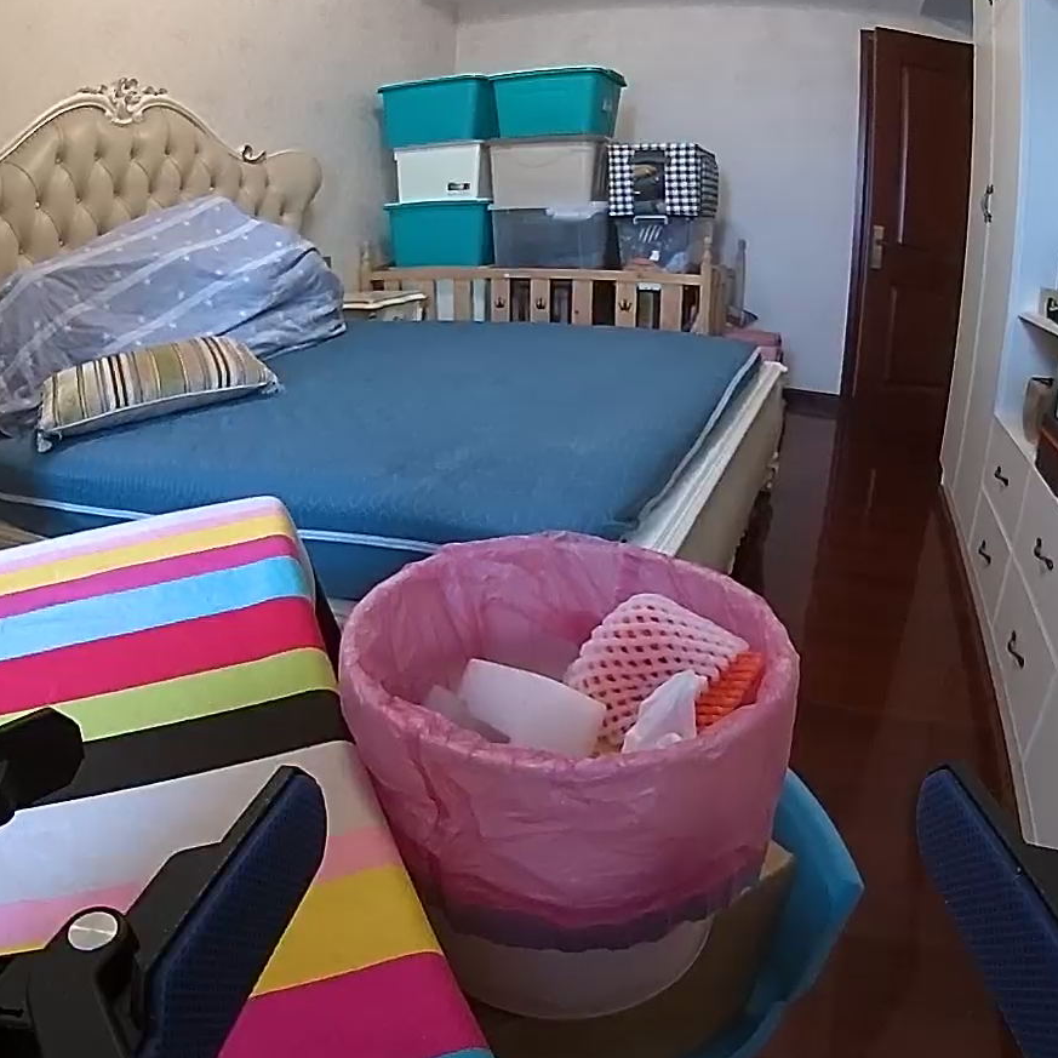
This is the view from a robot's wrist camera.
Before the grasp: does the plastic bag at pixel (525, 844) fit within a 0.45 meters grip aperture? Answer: yes
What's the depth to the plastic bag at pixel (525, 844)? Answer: It's about 0.289 meters away.
